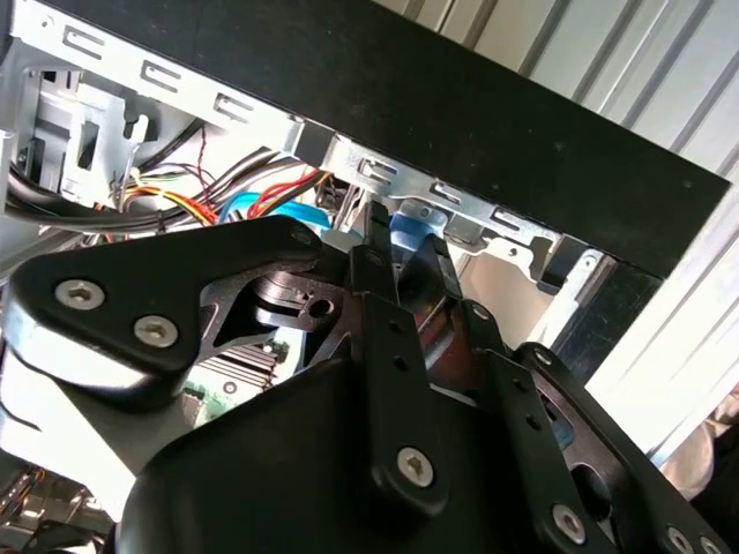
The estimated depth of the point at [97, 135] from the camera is 24.5 cm.
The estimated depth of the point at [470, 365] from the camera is 10.7 cm.
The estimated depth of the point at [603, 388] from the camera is 39.0 cm.
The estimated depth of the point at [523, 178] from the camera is 13.9 cm.
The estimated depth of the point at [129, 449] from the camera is 6.5 cm.
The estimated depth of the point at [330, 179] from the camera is 27.6 cm.
